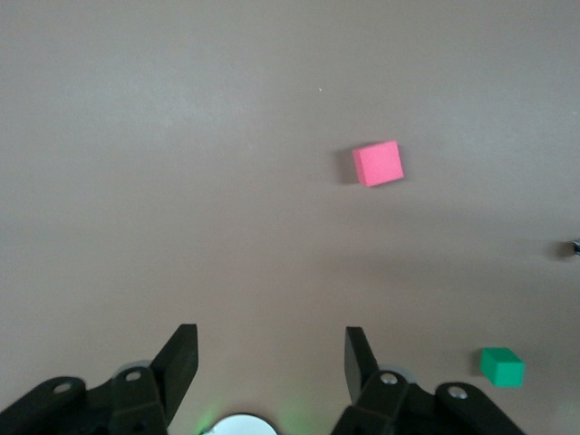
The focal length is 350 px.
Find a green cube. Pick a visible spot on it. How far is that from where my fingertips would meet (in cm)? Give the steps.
Where the fingertips would meet: at (270, 354), depth ~ 16.4 cm
Green cube: at (504, 369), depth ~ 63.3 cm
Ahead = object depth - fingertip depth = 63.3 - 16.4 = 46.9 cm
Right of the fingertips ~ 39.5 cm
Down from the fingertips ~ 20.7 cm
Total distance = sqrt(ahead**2 + right**2 + down**2) = sqrt(46.9**2 + 39.5**2 + 20.7**2) = 64.7 cm
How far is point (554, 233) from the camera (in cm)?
63.4
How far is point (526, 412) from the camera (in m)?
0.709
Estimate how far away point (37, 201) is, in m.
0.616
